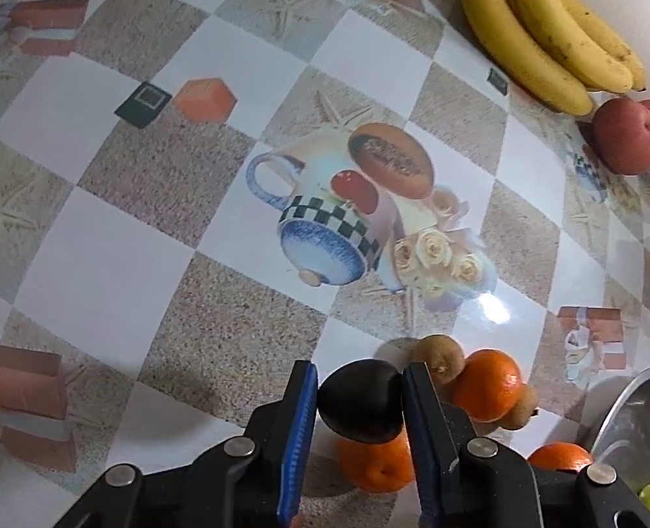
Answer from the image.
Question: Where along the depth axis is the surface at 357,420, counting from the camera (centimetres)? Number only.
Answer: 11.5

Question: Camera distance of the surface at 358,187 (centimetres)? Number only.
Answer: 19.8

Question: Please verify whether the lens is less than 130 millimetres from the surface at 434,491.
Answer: Yes.

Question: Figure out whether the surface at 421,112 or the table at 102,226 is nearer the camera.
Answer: table at 102,226

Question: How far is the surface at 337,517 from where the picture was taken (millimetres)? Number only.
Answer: 158

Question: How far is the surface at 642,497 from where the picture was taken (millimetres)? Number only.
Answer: 219

